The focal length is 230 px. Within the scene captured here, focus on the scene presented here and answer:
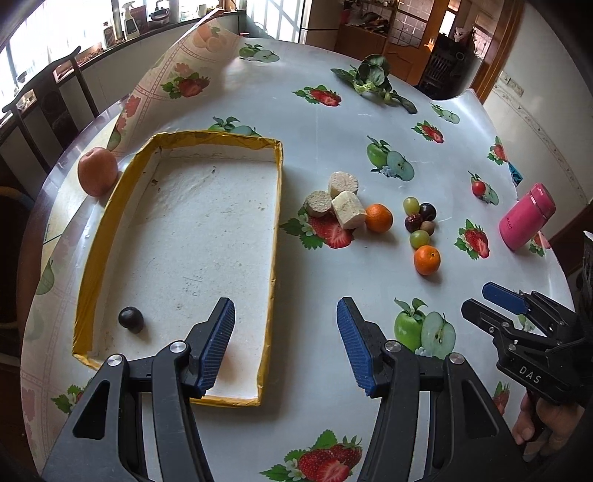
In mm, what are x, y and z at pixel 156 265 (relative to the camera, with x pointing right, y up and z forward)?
(-139, -24, 220)

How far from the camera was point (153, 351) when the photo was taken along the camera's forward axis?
17.7cm

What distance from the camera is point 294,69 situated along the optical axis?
0.373 m

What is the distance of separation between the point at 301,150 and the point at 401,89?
389mm

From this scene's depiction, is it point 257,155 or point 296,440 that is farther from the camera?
point 257,155

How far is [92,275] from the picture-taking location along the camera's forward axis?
0.563ft

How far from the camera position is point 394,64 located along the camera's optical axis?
1528 mm

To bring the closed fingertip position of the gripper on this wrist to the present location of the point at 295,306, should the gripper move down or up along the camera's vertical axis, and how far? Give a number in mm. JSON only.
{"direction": "down", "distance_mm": 27}

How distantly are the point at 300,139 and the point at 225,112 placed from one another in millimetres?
133

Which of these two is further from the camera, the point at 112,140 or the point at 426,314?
the point at 112,140

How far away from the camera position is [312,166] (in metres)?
0.306

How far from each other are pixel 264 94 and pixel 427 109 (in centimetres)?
42.1

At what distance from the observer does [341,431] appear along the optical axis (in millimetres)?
154

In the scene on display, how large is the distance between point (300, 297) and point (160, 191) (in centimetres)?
22.0

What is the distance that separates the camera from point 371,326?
0.298 ft

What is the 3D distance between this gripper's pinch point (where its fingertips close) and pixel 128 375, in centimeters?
9.3

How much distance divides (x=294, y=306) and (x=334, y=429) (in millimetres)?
132

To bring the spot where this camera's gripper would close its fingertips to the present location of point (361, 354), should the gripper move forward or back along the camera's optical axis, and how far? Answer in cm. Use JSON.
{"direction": "back", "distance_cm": 5.2}

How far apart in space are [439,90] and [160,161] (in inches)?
128.54

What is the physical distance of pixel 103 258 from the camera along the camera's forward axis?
190 mm

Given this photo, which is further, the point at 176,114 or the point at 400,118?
the point at 400,118

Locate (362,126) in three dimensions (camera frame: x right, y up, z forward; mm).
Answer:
(135, 203, 345)

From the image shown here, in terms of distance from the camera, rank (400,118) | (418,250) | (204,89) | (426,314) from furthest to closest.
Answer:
1. (400,118)
2. (204,89)
3. (418,250)
4. (426,314)

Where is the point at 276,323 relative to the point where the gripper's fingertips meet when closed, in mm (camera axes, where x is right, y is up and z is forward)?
(-8, -41, 78)

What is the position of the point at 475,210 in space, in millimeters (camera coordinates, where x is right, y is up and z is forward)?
(346, 59, 305)

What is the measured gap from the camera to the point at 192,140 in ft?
0.896

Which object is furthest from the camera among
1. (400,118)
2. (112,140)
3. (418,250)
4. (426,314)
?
(400,118)
